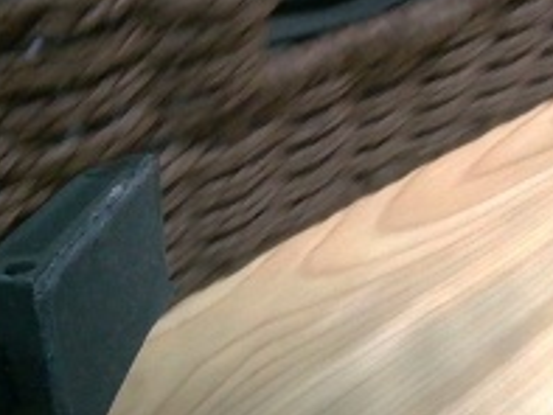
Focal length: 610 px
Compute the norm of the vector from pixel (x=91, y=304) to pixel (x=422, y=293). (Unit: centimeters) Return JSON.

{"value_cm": 11.9}

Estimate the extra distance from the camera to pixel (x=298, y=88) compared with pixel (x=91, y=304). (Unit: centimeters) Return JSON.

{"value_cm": 7.7}

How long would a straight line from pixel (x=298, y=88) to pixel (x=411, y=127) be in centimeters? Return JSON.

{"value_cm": 4.8}

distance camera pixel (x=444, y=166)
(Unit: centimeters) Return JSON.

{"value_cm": 20.3}

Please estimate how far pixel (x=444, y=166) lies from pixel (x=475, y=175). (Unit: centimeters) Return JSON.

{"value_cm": 1.1}

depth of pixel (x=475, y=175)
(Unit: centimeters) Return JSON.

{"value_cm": 20.0}

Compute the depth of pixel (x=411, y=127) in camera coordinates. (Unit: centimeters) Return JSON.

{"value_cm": 18.6}

